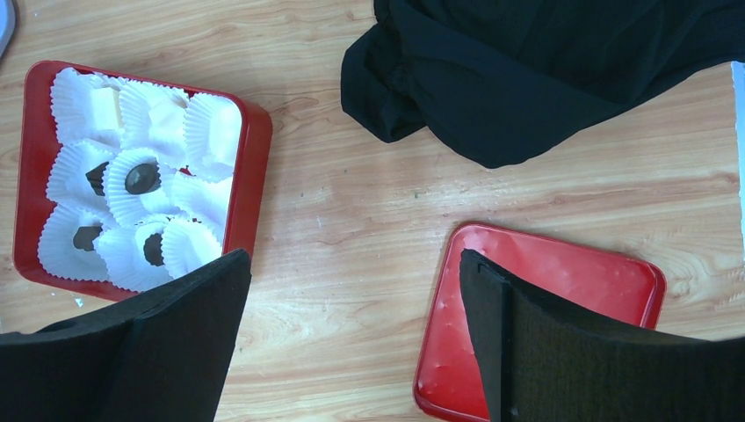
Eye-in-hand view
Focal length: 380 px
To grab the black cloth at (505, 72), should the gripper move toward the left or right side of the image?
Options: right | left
right
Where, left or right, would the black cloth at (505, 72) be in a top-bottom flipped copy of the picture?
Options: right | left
right
